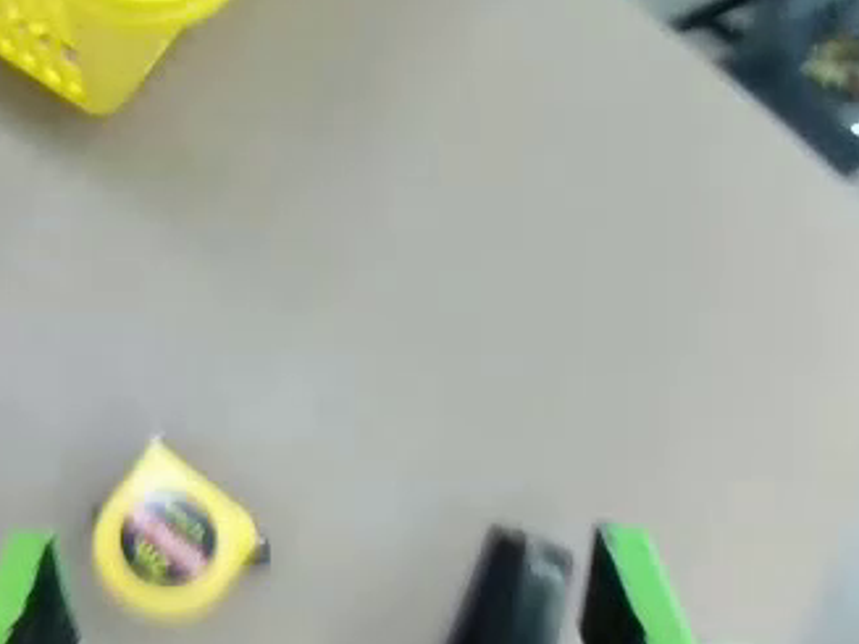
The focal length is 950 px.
Sweeping sideways from the photo's centre, which direction gets you to the tape measure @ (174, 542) before you hit the edge, left or right? -> left
If you stood in front of the camera looking at it, would the tape measure be on your right? -> yes
